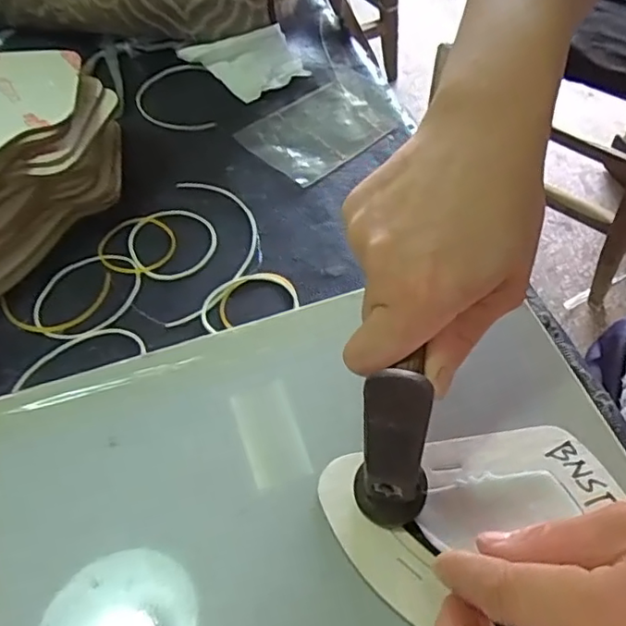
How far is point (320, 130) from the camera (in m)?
0.420
